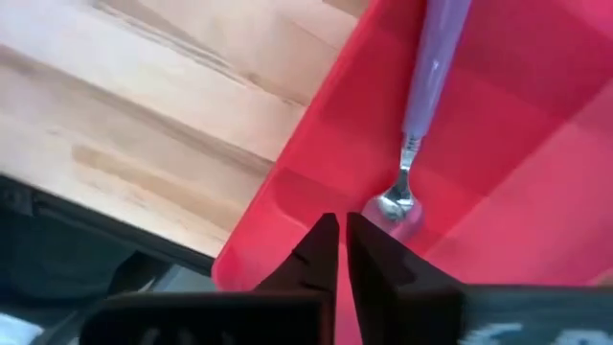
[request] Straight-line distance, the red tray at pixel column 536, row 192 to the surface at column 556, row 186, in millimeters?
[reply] roughly 10 millimeters
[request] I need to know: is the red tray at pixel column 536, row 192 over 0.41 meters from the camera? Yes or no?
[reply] no
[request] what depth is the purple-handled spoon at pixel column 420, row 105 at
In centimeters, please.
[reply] roughly 15.2 centimeters
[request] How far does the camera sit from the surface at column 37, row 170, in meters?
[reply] roughly 0.213 meters
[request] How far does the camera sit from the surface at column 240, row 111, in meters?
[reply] roughly 0.174 meters
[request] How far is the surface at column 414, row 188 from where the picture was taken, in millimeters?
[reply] roughly 182 millimeters
